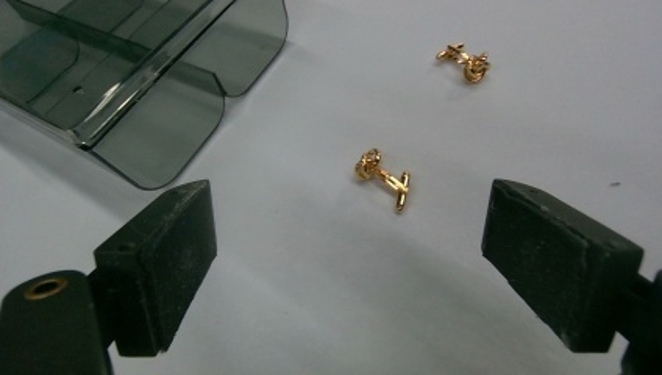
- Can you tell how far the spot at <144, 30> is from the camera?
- roughly 0.219 metres
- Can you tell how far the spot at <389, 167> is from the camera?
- roughly 0.152 metres
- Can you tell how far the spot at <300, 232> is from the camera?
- roughly 0.143 metres
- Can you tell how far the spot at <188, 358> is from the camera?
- roughly 0.124 metres
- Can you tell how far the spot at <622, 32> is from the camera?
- roughly 0.171 metres
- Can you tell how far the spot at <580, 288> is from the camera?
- roughly 0.064 metres
